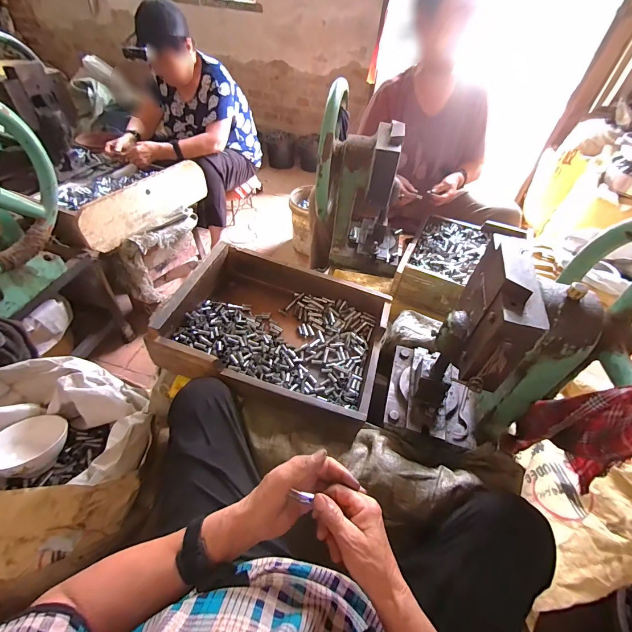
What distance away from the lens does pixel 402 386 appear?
0.713 meters

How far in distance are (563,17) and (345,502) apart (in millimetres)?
2479

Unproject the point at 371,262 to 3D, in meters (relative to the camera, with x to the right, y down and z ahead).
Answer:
(0.178, -0.170, 1.052)

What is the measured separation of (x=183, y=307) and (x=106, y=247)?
56.6cm

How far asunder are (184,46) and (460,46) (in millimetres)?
1605

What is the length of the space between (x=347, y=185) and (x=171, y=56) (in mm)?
1035

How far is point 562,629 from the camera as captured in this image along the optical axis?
2.436 feet

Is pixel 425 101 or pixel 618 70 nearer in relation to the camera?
pixel 425 101

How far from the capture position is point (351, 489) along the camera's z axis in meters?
0.386

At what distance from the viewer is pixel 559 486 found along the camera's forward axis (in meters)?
0.687

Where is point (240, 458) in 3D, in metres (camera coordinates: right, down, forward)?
(-0.129, 0.243, 0.563)

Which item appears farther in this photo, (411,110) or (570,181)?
(570,181)

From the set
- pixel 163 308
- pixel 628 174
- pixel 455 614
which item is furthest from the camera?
pixel 628 174

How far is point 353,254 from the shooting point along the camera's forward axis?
41.82 inches

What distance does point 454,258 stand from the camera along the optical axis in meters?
1.052

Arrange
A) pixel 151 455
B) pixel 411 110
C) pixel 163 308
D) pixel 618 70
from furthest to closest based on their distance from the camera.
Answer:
pixel 618 70 → pixel 411 110 → pixel 151 455 → pixel 163 308

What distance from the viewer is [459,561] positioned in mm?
475

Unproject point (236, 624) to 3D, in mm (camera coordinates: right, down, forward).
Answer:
(-74, 288, 306)

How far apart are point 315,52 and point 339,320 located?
7.485 ft

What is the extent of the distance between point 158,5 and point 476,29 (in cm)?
169.4

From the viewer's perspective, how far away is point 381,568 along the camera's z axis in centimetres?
33.8

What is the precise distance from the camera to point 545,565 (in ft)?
1.582

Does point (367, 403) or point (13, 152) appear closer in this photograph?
point (367, 403)
